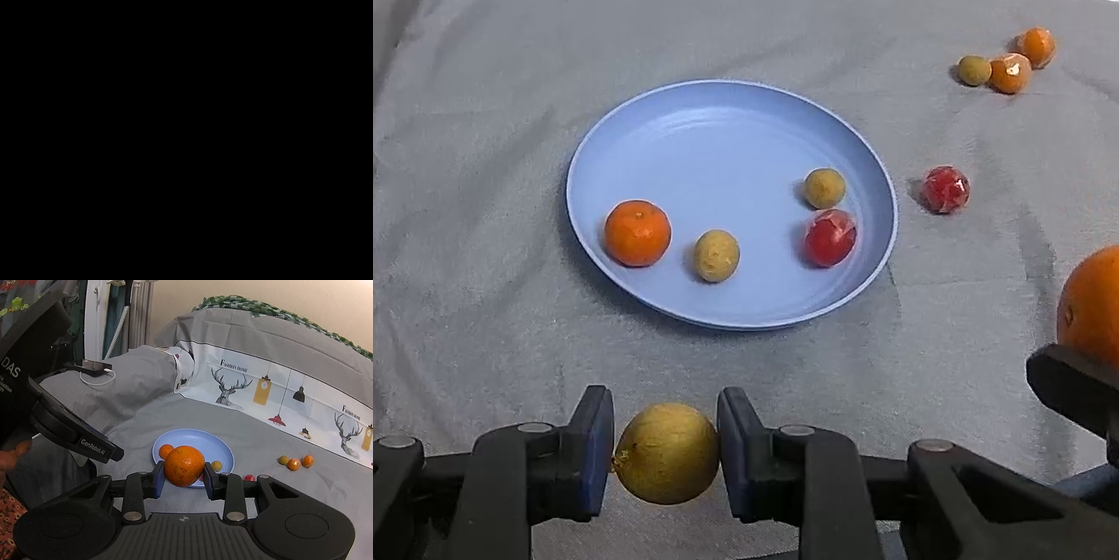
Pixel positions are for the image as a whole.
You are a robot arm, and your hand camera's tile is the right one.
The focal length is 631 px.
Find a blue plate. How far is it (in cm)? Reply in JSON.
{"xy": [686, 125], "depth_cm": 43.1}
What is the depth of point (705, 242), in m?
0.35
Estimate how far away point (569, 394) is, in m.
0.32
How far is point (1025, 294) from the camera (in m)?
0.35
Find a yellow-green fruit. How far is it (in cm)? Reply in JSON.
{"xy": [972, 70], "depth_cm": 47.9}
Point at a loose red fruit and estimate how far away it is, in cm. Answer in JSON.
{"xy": [946, 191], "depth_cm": 38.5}
